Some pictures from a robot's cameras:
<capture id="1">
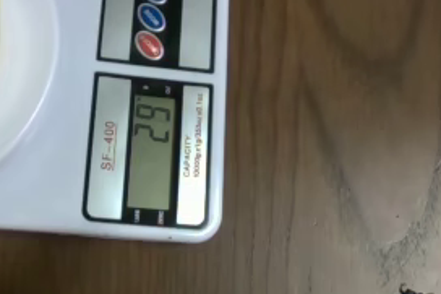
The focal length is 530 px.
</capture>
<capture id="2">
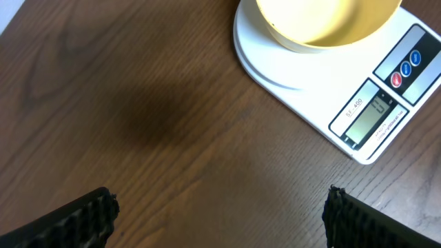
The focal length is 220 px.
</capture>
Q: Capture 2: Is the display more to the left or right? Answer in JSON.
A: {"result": "right"}
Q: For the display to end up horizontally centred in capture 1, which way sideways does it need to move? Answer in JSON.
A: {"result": "right"}
